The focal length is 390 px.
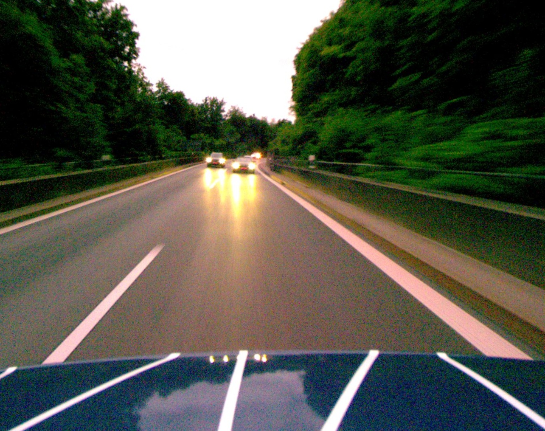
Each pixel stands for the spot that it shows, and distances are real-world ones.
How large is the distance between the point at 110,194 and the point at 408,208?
11.9 metres

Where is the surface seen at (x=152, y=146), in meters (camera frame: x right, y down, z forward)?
(-15.66, -8.88, 48.24)

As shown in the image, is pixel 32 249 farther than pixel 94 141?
No

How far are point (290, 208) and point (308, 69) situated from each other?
2073 inches

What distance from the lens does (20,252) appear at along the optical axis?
6709mm

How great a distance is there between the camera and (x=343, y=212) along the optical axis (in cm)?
1019

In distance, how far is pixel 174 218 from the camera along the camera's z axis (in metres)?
10.1

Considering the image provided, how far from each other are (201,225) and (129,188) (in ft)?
31.9

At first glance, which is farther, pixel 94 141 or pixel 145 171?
pixel 94 141

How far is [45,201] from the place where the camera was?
36.9 ft

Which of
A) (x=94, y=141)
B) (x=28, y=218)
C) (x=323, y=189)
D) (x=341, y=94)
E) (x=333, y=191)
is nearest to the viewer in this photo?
(x=28, y=218)

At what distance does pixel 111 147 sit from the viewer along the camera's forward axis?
37.3 m

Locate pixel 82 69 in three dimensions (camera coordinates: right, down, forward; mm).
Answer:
(-19316, -14750, 36210)

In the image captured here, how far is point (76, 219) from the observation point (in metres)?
9.86

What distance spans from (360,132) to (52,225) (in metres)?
17.7

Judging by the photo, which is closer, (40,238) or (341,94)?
(40,238)

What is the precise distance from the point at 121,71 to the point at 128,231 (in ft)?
170

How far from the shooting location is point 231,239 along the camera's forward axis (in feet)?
25.3

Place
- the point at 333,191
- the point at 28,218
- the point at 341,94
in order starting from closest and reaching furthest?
the point at 28,218, the point at 333,191, the point at 341,94

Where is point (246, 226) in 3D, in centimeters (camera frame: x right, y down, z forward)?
(-63, 22, 902)

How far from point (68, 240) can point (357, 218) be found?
249 inches

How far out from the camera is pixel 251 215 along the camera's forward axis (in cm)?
1067

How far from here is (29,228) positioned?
28.7ft
